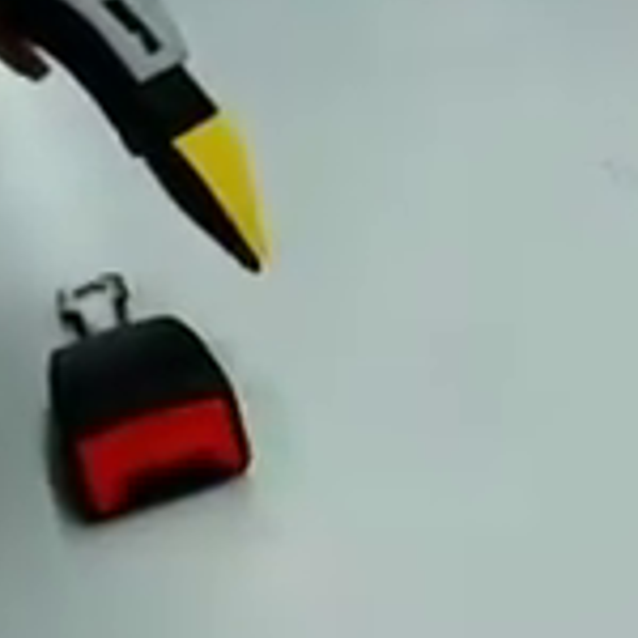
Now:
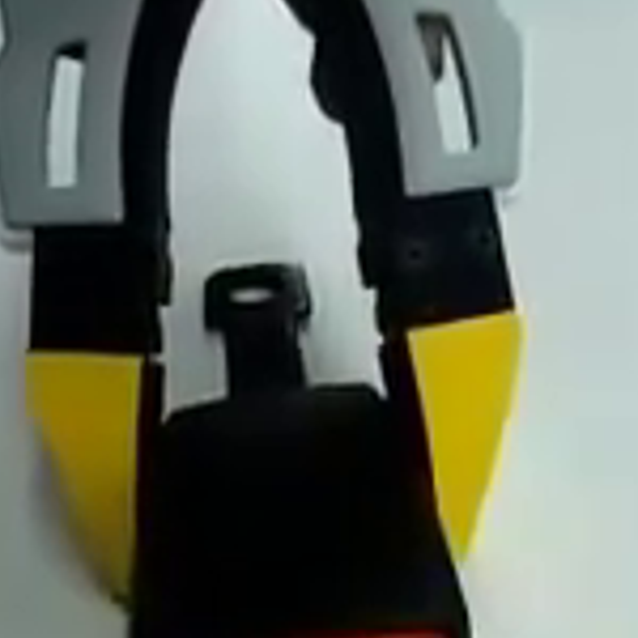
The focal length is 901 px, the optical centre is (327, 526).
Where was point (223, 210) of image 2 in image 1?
[48, 268]
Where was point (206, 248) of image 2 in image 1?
[42, 291]
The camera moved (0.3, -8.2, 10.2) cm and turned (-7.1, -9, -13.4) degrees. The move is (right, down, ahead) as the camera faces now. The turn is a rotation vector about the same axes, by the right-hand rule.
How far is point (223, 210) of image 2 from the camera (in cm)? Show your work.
Same point in image 1: (48, 268)
Lens distortion: too large to triangulate
Depth ≈ 27.8 cm
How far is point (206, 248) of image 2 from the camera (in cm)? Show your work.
Same point in image 1: (42, 291)
Lens distortion: too large to triangulate
Depth ≈ 26.1 cm
